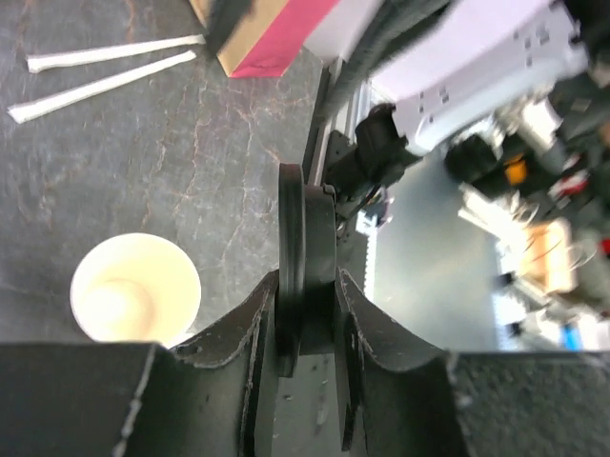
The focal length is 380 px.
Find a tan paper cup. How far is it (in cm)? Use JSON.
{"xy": [136, 286], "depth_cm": 35.4}
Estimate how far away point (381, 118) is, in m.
0.480
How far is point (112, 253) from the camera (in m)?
0.281
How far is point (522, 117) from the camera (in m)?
1.244
